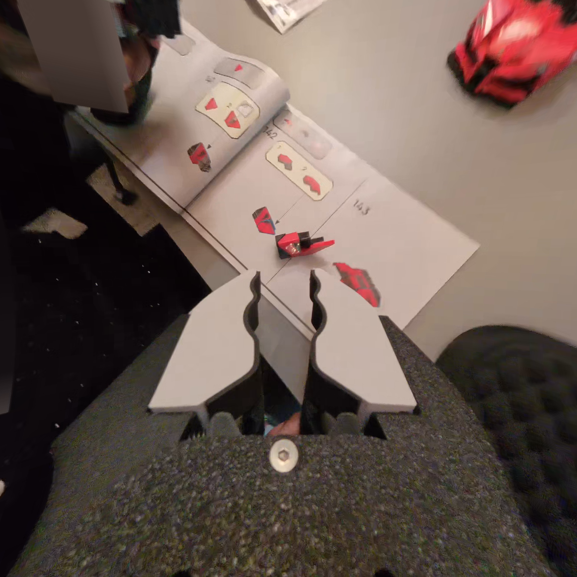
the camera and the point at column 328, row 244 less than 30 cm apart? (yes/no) Yes
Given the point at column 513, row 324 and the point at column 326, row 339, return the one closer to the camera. The point at column 326, row 339
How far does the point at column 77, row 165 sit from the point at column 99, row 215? 6.9 cm
